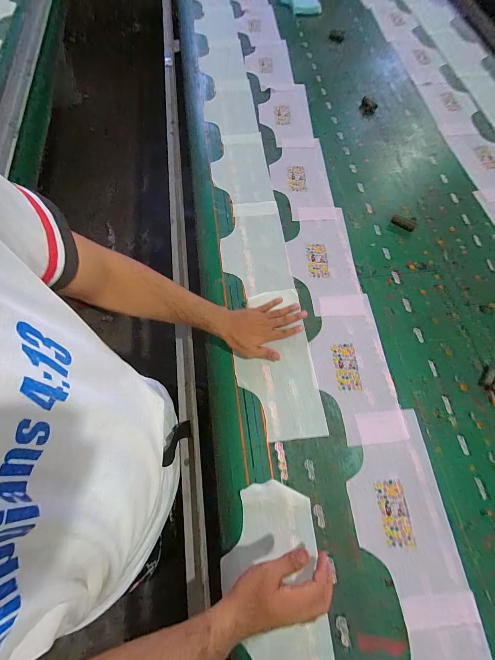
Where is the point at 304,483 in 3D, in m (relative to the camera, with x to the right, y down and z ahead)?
(0.106, 0.285, 0.500)

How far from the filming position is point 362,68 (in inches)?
40.29

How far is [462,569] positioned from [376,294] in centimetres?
53.2

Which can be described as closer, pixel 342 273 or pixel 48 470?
pixel 48 470

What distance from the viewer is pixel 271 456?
510mm

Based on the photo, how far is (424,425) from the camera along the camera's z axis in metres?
0.548

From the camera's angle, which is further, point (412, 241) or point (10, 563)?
point (412, 241)

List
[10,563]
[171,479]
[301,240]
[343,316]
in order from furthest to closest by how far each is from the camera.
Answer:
[301,240]
[343,316]
[171,479]
[10,563]

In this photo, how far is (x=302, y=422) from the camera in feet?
1.763

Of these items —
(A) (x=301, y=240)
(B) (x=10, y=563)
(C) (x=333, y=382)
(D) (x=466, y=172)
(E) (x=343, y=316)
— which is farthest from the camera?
(D) (x=466, y=172)

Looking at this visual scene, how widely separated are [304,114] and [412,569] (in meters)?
1.248

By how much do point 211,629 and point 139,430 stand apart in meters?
0.250

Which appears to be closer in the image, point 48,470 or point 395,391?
point 48,470

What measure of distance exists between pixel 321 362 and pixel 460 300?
1.305 feet

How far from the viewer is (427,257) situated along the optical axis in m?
0.716

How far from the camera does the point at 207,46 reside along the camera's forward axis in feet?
3.829

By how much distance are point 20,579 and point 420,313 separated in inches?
29.99

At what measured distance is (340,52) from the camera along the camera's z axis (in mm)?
1096

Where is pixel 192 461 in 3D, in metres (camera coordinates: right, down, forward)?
(-0.105, 0.252, 0.514)

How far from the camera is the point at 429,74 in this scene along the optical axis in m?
1.063

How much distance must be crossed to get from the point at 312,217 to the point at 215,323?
1.428 ft

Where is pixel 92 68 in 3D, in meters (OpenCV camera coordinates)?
(-0.415, -0.701, 0.716)

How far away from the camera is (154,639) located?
32.3cm
